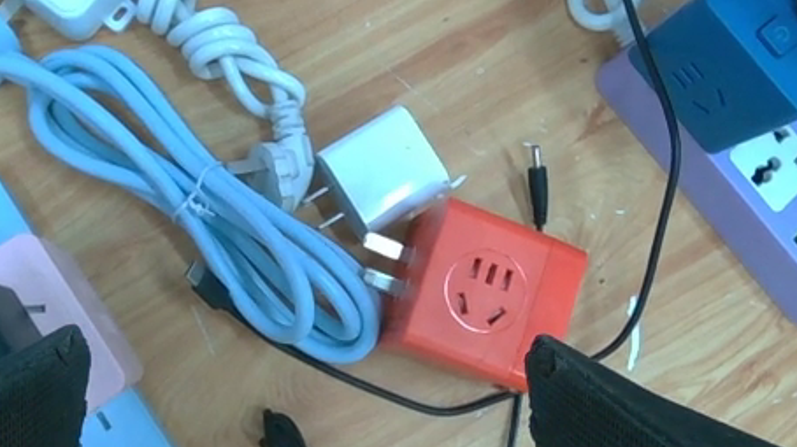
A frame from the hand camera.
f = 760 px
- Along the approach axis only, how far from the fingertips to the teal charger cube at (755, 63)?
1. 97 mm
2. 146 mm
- 2. 146 mm
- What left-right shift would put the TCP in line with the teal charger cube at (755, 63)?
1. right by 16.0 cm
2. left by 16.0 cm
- 1. right by 16.0 cm
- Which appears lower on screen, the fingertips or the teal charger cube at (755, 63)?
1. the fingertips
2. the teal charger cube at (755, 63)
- 1. the fingertips
